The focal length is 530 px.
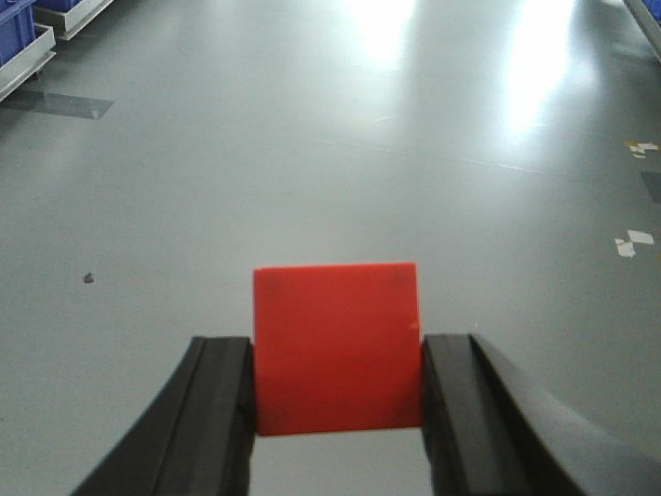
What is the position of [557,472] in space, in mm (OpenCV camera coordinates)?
(31, 30, 74)

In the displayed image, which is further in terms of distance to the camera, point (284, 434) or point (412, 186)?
point (412, 186)

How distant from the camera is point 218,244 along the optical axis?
4.864 ft

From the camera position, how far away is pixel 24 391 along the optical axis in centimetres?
116.0

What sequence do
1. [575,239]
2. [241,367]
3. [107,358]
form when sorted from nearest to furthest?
1. [241,367]
2. [107,358]
3. [575,239]

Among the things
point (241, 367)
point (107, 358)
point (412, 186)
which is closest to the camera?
point (241, 367)

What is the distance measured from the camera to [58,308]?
4.311 ft

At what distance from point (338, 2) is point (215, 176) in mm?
1559

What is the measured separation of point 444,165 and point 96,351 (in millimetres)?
1178

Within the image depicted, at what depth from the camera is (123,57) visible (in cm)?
223.1

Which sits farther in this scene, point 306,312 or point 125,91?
point 125,91

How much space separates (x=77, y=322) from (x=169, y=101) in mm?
1021

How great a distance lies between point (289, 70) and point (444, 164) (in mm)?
838

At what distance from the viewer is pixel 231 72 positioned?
7.138ft

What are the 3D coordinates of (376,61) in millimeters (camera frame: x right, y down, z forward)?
(200, -818, 2305)

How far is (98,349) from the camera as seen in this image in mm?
1239

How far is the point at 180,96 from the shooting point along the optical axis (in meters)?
2.023

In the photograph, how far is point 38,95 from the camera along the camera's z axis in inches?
78.47

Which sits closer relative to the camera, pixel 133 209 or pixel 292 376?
pixel 292 376

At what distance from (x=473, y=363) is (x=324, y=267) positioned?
3.6 centimetres

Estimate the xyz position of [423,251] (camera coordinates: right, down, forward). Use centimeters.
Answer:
(26.1, 0.9, 149.3)

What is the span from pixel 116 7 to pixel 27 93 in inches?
33.56

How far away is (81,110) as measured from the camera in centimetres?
193.2
